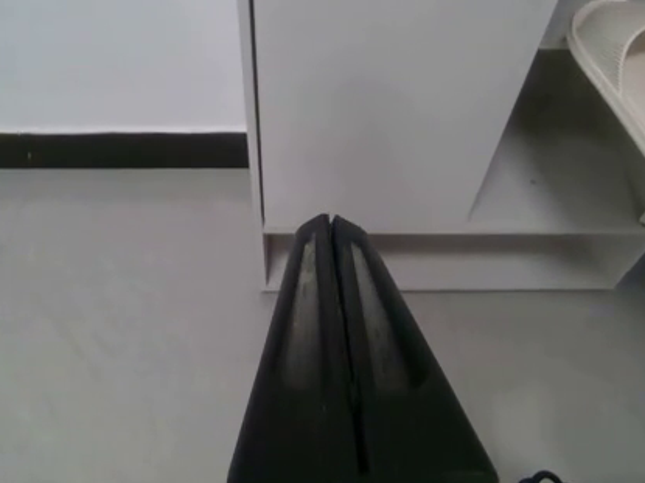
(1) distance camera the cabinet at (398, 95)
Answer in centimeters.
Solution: 50.7 cm.
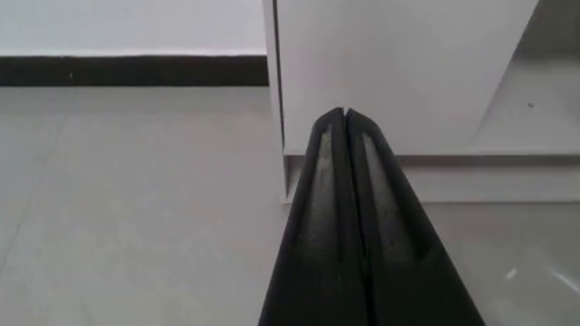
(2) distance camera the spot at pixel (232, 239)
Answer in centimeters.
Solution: 71.4 cm.
